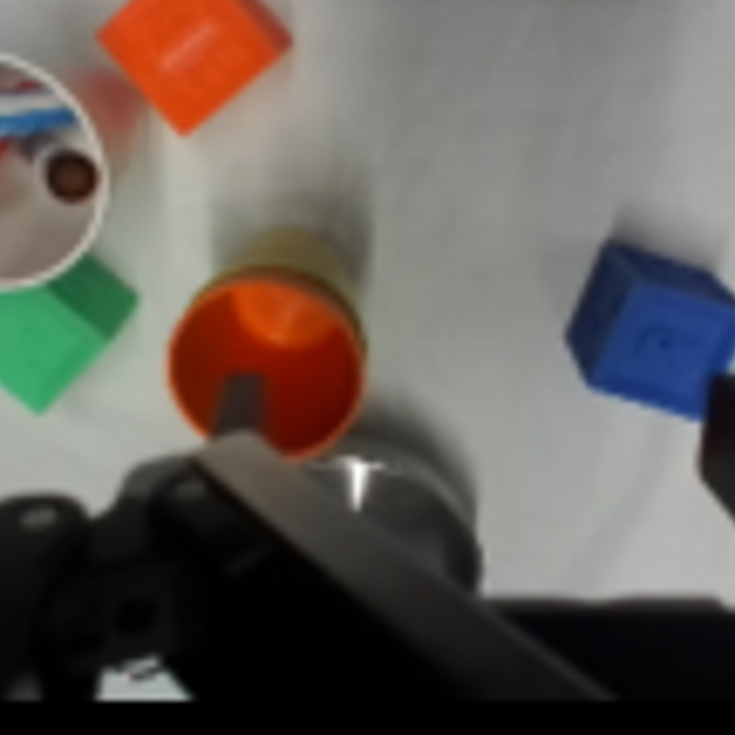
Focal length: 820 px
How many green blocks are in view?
There is one green block.
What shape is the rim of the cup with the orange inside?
Its rim is round.
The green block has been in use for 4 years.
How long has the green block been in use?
4 years
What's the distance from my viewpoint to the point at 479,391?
17.4 in
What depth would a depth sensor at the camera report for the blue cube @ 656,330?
14.5 in
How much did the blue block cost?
The photo can't show what the blue block cost.
